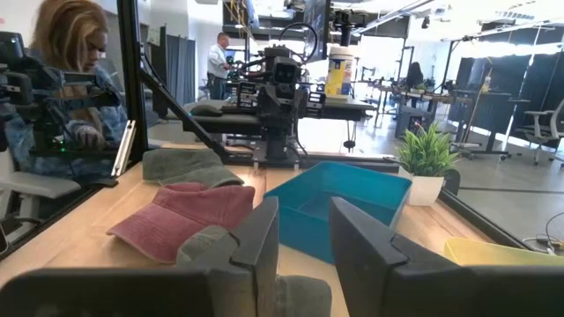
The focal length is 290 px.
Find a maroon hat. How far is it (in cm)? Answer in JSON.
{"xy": [189, 207], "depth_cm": 42.4}
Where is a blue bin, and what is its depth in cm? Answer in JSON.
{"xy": [374, 190], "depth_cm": 58.6}
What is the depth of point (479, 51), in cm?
450.6
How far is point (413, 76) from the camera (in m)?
4.643
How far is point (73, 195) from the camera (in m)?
0.553
